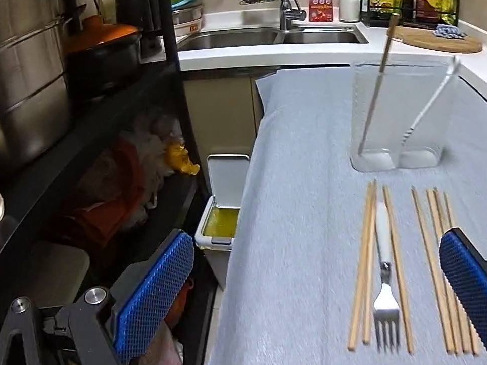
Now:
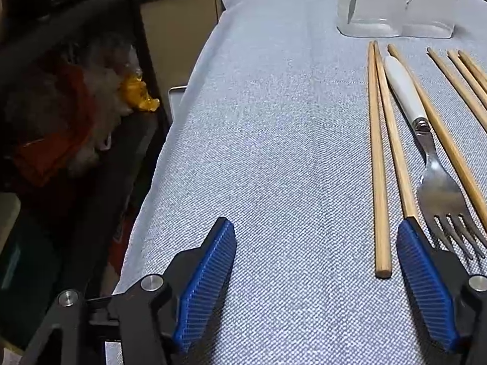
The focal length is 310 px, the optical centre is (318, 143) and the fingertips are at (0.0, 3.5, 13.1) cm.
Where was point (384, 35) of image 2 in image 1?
[384, 169]
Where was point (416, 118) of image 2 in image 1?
[384, 262]
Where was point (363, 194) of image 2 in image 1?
[347, 307]
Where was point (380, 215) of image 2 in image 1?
[354, 319]
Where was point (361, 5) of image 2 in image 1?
[369, 139]
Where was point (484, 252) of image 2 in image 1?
[401, 342]
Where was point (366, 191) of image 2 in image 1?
[349, 306]
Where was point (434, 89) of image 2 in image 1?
[406, 230]
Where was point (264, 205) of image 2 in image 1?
[296, 311]
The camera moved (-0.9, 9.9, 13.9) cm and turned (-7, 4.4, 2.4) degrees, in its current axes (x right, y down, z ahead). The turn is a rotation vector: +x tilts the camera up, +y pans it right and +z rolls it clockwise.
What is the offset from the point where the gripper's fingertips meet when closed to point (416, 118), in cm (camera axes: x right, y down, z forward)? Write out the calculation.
Same point in image 1: (384, 262)
Lens distortion: too large to triangulate
Estimated depth ≈ 18.0 cm
Right of the camera ≈ 6.0 cm
Down from the camera ≈ -1.5 cm
From the fingertips = (right, down, depth) - fingertips = (6.0, -1.5, 18.0) - (0.0, 3.5, 13.1) = (6.0, -5.0, 4.9) cm
Between the fingers? no
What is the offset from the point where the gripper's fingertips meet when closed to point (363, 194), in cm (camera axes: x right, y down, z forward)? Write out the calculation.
Same point in image 1: (347, 307)
Lens distortion: too large to triangulate
Estimated depth ≈ 14.3 cm
Right of the camera = (x - centre x) · depth / focal length = (363 - 318) · 14.3 / 310 = 2.1 cm
Down from the camera = (y - centre y) · depth / focal length = (194 - 143) · 14.3 / 310 = 2.4 cm
From the fingertips = (right, down, depth) - fingertips = (2.1, 2.4, 14.3) - (0.0, 3.5, 13.1) = (2.1, -1.1, 1.2) cm
Between the fingers? maybe
